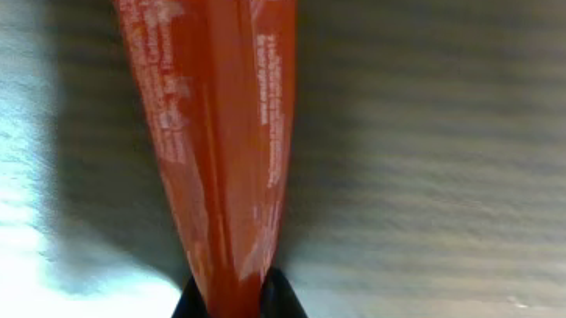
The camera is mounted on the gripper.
camera range to the spot at x=331, y=220 = 9.7 cm
range to the spot at x=242, y=250 = 7.8 cm
the spot at x=137, y=181 depth estimate = 8.7 cm
nearest to cam (the spot at x=560, y=223|the spot at x=212, y=301) = The spot at x=212, y=301
the spot at x=482, y=16 distance to camera = 8.6 cm
direct distance the spot at x=242, y=250–the spot at x=137, y=181 = 2.4 cm
range to the spot at x=2, y=19 = 7.3 cm
